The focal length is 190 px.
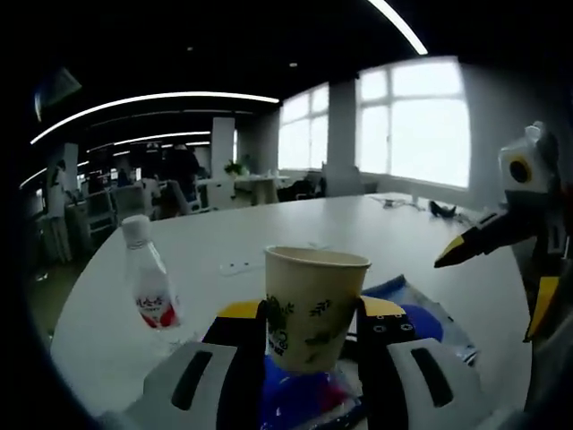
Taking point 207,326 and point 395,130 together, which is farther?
point 395,130

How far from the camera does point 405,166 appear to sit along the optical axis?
2.186m

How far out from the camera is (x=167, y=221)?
2.220ft

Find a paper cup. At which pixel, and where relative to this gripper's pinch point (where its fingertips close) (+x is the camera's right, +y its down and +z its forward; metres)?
[315, 291], offset (0.007, -0.015, -0.034)

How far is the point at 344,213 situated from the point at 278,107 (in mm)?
4472

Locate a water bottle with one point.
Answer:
[152,291]

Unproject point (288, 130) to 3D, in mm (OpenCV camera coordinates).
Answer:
(-402, -2075, 4055)

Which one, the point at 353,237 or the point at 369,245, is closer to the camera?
the point at 369,245

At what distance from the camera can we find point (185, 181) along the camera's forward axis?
204.7 centimetres

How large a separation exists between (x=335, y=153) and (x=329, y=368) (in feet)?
10.677

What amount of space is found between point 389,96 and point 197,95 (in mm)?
3488

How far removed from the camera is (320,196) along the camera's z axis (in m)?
2.676

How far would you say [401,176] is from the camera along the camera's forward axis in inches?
88.59

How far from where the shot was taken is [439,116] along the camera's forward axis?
1647 millimetres

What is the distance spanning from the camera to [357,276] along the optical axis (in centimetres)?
9.7

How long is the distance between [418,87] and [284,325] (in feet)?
9.374

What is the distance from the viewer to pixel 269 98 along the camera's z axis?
11.840 feet

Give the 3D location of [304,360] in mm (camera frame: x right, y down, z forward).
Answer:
(-1, 86, 94)

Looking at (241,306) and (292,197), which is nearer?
(241,306)
